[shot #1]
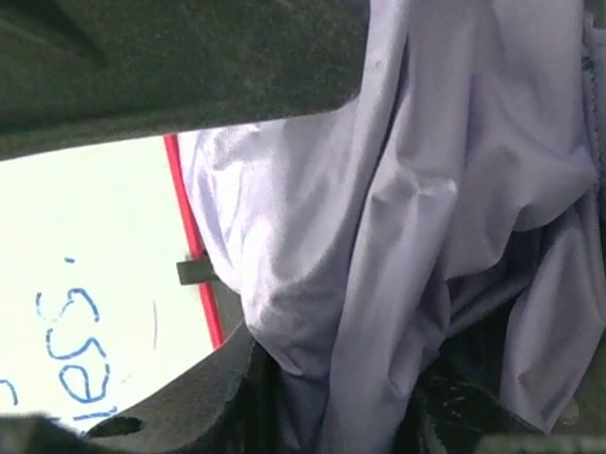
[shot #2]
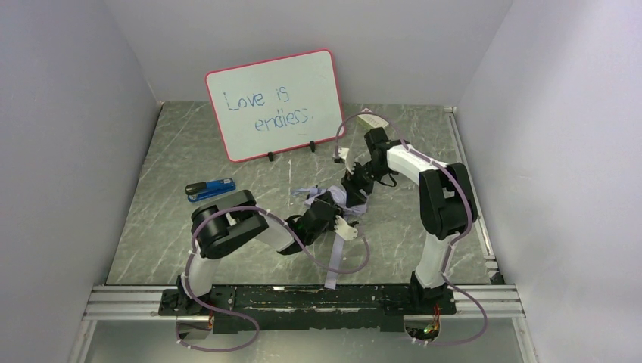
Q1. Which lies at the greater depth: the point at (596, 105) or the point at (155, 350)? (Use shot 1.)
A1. In terms of distance to the camera, between the point at (596, 105) and the point at (155, 350) the larger belongs to the point at (155, 350).

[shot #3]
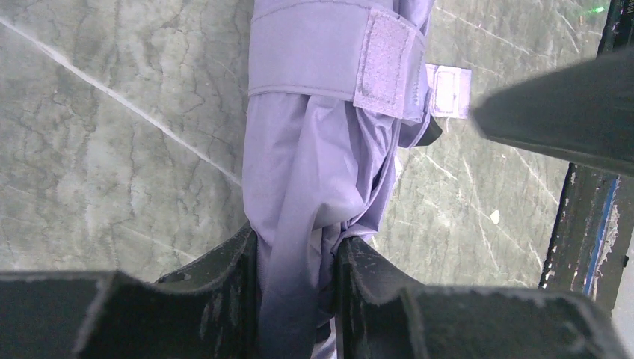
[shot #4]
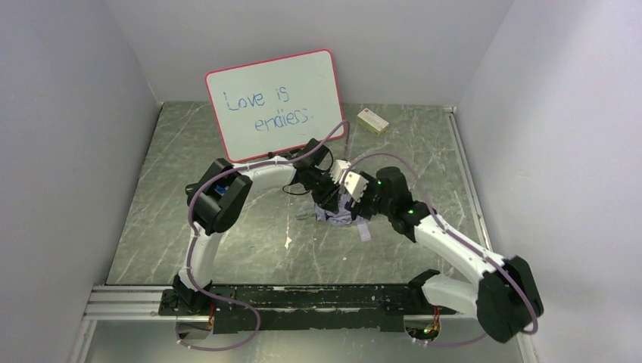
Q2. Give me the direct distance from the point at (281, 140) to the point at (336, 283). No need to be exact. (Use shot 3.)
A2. The distance of the point at (281, 140) from the point at (336, 283) is about 0.04 m.

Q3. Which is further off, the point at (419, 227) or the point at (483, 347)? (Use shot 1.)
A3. Comparing the point at (483, 347) and the point at (419, 227), the more distant object is the point at (483, 347).

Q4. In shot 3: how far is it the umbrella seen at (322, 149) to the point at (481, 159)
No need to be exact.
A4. The distance of the umbrella seen at (322, 149) from the point at (481, 159) is about 0.17 m.

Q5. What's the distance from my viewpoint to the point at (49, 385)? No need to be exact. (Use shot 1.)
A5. Along the camera's viewing axis, the point at (49, 385) is 0.41 m out.

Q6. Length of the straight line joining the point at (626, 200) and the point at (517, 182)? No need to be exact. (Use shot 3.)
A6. Taking depth into account, the point at (626, 200) and the point at (517, 182) are 0.15 m apart.

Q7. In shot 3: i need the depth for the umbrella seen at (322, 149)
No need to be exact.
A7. The umbrella seen at (322, 149) appears at a camera distance of 0.09 m.

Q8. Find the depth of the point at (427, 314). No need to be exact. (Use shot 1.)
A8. The depth of the point at (427, 314) is 0.09 m.

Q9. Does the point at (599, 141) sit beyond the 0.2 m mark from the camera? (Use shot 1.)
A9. no

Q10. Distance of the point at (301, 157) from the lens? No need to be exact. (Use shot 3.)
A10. The picture puts the point at (301, 157) at a depth of 0.09 m.

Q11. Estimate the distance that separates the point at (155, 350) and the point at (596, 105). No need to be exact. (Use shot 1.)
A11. distance from the point at (155, 350) to the point at (596, 105) is roughly 0.32 m

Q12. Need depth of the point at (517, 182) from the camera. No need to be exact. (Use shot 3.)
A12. Along the camera's viewing axis, the point at (517, 182) is 0.24 m out.

